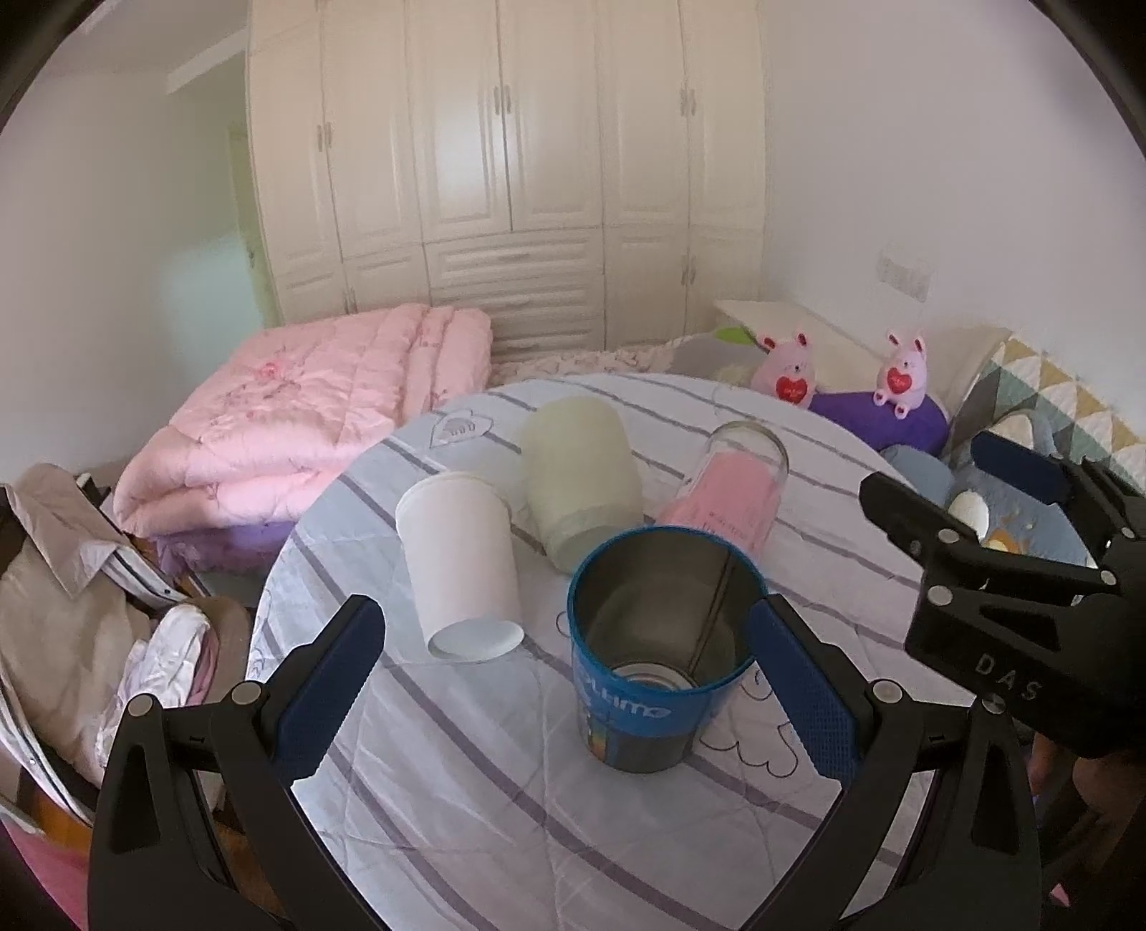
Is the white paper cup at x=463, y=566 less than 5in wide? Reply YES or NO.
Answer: YES.
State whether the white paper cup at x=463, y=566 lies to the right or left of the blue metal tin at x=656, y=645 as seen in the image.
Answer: Left.
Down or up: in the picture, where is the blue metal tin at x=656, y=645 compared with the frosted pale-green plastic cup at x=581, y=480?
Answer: Down.
